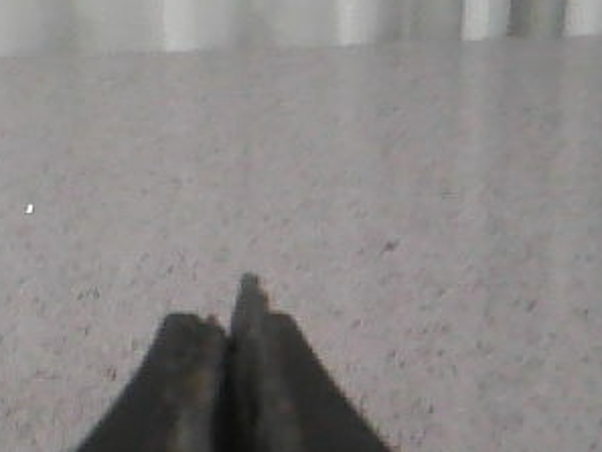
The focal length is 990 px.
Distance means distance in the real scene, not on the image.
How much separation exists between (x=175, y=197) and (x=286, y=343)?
16.81 inches

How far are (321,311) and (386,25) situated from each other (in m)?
0.424

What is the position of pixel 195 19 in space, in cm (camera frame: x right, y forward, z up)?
(-8.3, 77.3, 16.3)

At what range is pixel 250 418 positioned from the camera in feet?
0.332

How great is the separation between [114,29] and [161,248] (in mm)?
359

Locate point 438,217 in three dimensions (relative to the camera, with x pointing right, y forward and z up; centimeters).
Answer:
(6.9, 50.9, 0.4)

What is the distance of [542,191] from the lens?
53.8 centimetres

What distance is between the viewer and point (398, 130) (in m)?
0.616

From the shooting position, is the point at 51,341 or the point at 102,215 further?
the point at 102,215

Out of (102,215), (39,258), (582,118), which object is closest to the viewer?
(39,258)

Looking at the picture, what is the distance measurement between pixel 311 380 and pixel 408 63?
65.3cm

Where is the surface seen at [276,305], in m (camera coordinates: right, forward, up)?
(-0.011, 0.434, -0.034)

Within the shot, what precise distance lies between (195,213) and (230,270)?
0.064m

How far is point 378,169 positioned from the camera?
0.563 metres

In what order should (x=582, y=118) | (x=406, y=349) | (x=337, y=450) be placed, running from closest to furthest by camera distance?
(x=337, y=450) < (x=406, y=349) < (x=582, y=118)

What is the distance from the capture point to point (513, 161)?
0.574 m

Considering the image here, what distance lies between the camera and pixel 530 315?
429 millimetres

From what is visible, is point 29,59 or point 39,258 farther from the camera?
point 29,59

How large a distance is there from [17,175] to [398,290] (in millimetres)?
241

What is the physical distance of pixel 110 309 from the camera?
432 millimetres

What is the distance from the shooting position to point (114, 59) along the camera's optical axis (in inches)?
29.64

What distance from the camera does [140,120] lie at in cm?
63.7

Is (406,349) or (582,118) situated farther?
(582,118)
